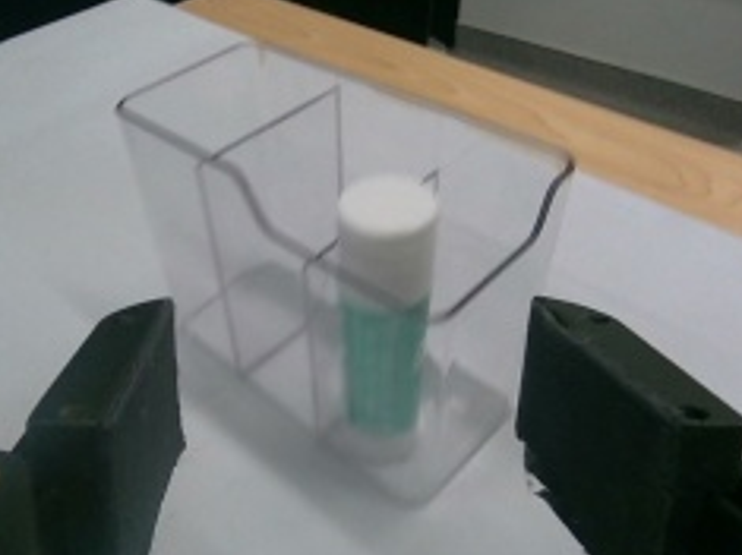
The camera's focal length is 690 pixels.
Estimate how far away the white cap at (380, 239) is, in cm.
20.3
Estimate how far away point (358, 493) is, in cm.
22.3
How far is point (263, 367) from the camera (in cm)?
24.7
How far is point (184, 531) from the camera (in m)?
0.22
